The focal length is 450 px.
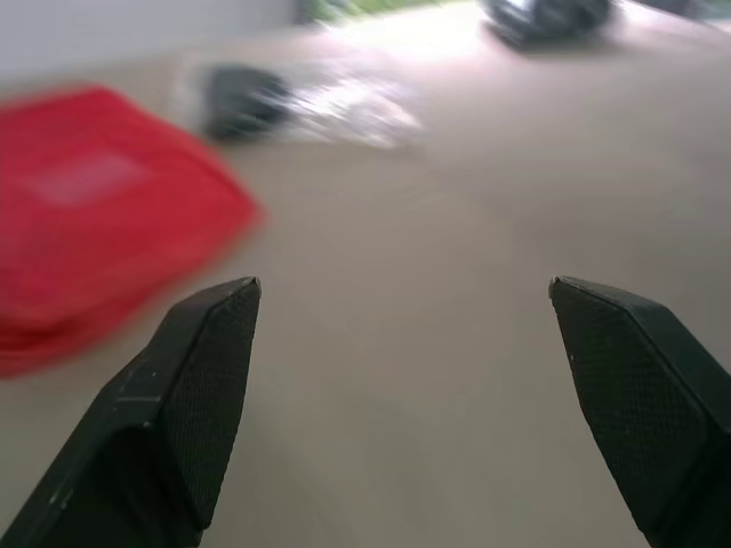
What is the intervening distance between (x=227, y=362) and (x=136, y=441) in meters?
0.024

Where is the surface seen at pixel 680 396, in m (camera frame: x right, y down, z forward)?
(0.043, 0.017, 0.061)

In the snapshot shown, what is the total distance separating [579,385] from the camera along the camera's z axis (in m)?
0.089

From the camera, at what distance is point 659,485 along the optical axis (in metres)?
0.065

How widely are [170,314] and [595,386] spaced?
7.7cm

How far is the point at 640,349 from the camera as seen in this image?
69 millimetres

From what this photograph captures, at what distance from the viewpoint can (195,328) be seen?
70 millimetres

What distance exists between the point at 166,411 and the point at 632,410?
2.75 inches

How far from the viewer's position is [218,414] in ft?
0.242

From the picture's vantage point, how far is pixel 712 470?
0.189ft

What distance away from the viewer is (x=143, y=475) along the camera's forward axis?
0.059m

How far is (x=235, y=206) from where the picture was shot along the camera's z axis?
1.129 feet

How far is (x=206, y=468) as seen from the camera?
0.069 m

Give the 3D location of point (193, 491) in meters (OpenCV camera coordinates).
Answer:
(-0.025, 0.031, 0.064)

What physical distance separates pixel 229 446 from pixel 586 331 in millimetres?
70

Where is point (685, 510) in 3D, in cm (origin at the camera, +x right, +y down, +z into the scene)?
(4.4, 3.3, 6.1)
